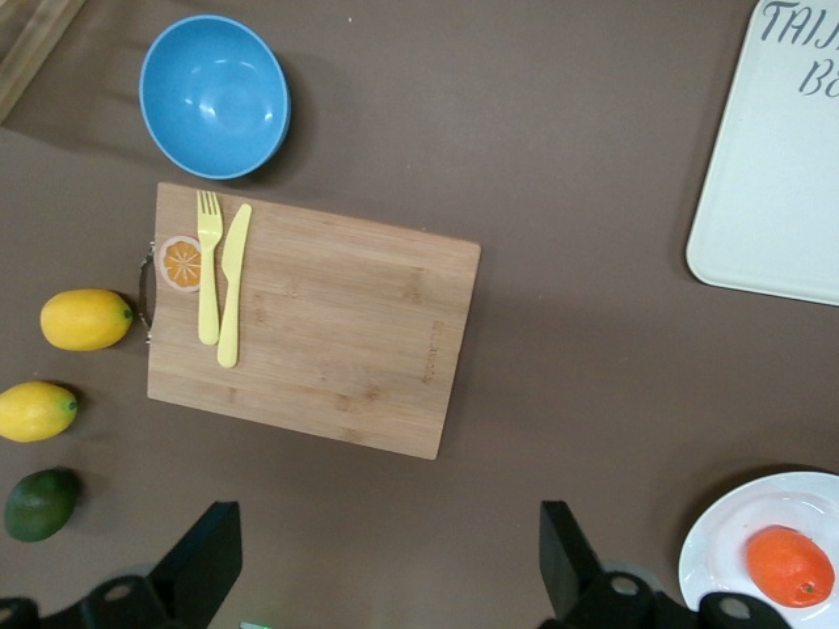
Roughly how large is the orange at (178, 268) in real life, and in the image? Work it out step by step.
Real size ≈ 5.6 cm
Opposite edges: (178, 236), (178, 290)
Size in pixels = 290 - 236 = 54 px
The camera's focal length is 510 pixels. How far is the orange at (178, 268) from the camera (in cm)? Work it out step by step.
Depth = focal length · real size / size in pixels = 510 · 5.6 / 54 = 52.9 cm
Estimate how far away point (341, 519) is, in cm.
59.4
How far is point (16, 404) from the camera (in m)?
0.537
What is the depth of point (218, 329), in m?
0.534
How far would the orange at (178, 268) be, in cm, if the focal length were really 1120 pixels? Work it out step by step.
Depth = focal length · real size / size in pixels = 1120 · 5.6 / 54 = 116.1 cm
